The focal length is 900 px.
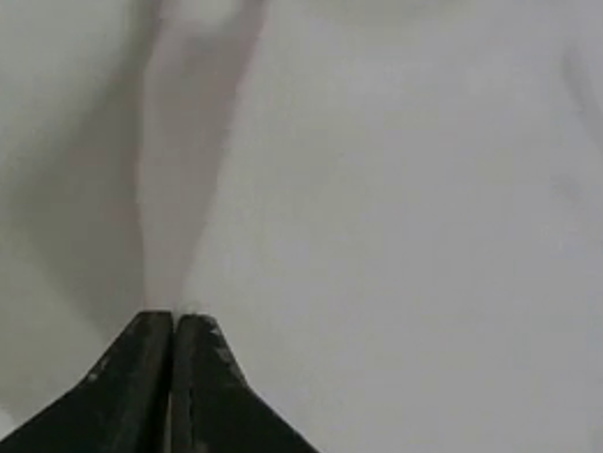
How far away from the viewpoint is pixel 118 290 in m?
0.210

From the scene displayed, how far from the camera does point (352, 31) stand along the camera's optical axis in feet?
0.873

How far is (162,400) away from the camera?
10.8cm

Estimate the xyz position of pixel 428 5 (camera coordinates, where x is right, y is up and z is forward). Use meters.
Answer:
(0.040, 0.070, 0.293)

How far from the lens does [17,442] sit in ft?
0.288

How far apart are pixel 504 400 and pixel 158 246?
18.2 cm

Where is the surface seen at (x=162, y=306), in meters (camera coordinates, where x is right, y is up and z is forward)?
(-0.035, -0.020, 0.221)

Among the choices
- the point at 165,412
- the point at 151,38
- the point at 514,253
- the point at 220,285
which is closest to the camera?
the point at 165,412

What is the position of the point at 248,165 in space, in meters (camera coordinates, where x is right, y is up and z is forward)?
(-0.015, 0.016, 0.239)

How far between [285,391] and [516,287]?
127mm

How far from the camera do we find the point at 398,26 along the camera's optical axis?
0.925ft

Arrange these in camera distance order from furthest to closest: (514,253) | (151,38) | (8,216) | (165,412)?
1. (514,253)
2. (151,38)
3. (8,216)
4. (165,412)

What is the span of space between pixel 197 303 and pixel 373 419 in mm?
87

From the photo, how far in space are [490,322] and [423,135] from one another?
0.081m

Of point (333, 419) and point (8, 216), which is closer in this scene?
point (8, 216)

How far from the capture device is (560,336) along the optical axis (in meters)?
0.377

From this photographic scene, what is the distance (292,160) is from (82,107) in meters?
0.070

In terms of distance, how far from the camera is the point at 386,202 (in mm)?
285

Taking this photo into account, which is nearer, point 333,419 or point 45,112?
point 45,112

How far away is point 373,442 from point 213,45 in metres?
0.138

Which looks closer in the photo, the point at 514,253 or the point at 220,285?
the point at 220,285

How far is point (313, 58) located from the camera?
0.836 feet

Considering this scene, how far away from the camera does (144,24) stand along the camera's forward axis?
210 mm
